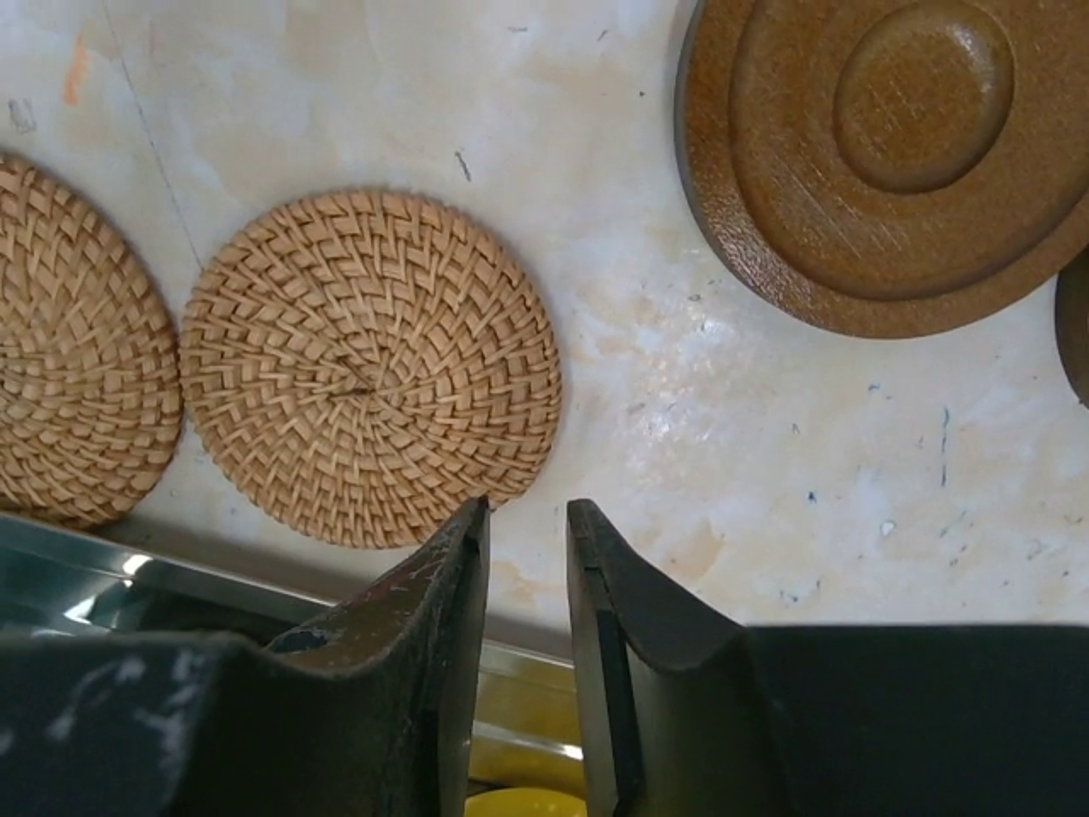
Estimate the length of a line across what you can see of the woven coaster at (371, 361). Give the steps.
True size ~ 9.7 cm
Edges: (205, 443), (531, 288)
Size in pixels = sqrt((531 - 205)**2 + (443 - 288)**2) = 361 px
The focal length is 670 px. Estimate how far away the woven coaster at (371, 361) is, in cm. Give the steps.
Distance = focal length * true size / size in pixels = 670 * 9.7 / 361 = 18.0 cm
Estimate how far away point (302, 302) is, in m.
0.167
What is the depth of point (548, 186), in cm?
16.2
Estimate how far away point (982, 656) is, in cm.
3.4
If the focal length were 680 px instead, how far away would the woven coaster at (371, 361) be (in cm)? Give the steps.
Distance = focal length * true size / size in pixels = 680 * 9.7 / 361 = 18.3 cm
